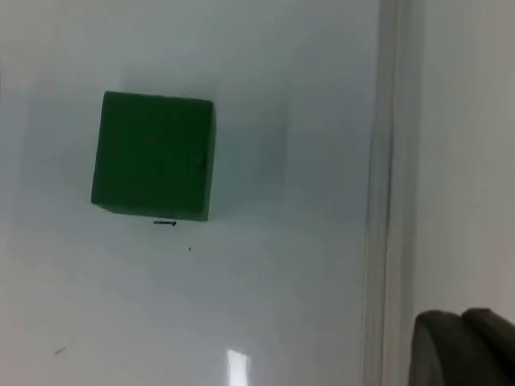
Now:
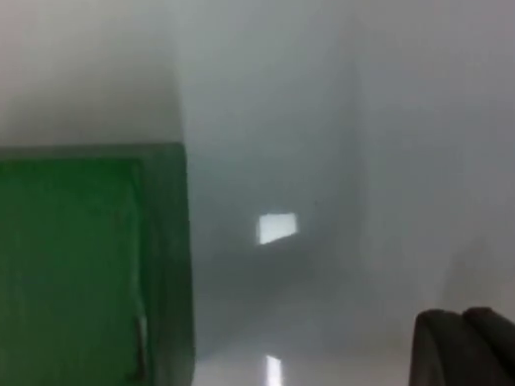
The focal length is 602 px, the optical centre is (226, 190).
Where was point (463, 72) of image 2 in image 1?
[333, 111]
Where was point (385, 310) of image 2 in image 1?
[294, 204]
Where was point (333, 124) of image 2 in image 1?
[280, 125]
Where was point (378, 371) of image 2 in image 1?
[288, 230]
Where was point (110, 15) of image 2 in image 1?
[194, 72]
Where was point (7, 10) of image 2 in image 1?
[151, 64]
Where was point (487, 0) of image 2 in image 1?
[345, 85]
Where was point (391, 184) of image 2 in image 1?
[301, 152]
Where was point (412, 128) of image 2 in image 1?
[312, 130]
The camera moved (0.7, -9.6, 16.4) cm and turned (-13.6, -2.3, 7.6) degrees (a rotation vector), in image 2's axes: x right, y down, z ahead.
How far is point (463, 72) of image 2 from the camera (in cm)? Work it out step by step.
Same point in image 1: (333, 111)
Lens distortion: small
Without the rotation = (333, 111) rotated by (13.6, 2.3, -7.6) degrees = (344, -60)
Shift in y = -60 - 72 = -132 px
Pixels from centre = -60 - 190 = -250 px
Depth = (focal length * move down - pixels from centre * move ahead) / shift = (602 * (-9.6) - (-250) * 16.4) / (-132) = (-5779.2 - (-4100)) / (-132) = -1679.2 / (-132) = 12.7 cm
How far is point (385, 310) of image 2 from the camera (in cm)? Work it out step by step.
Same point in image 1: (294, 204)
Lens distortion: small
Without the rotation = (294, 204) rotated by (13.6, 2.3, -7.6) degrees = (312, 48)
Shift in y = 48 - 310 = -262 px
Pixels from centre = 48 - 190 = -142 px
Depth = (focal length * move down - pixels from centre * move ahead) / shift = (602 * (-9.6) - (-142) * 16.4) / (-262) = (-5779.2 - (-2328.8)) / (-262) = -3450.4 / (-262) = 13.2 cm
